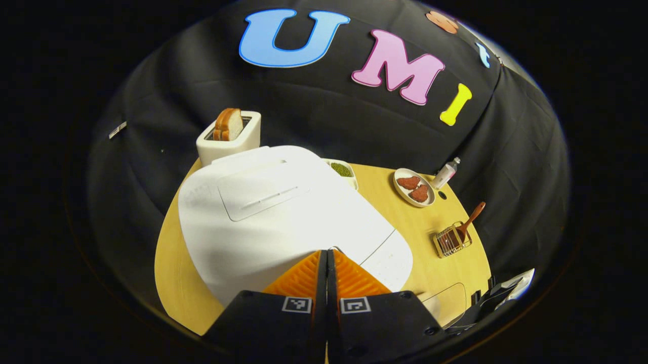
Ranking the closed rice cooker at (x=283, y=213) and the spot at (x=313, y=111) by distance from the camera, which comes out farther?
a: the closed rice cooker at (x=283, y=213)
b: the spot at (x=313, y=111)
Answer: b: the spot at (x=313, y=111)
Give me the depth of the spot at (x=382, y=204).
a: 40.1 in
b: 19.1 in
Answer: b: 19.1 in
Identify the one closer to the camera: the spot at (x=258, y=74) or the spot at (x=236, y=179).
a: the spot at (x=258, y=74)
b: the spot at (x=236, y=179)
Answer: b: the spot at (x=236, y=179)
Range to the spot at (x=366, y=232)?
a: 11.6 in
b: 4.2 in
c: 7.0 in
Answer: c: 7.0 in
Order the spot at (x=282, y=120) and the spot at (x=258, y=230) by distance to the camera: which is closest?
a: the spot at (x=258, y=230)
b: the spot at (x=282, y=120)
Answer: a: the spot at (x=258, y=230)
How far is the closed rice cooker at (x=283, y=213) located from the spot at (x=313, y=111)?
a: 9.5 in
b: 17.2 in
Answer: b: 17.2 in
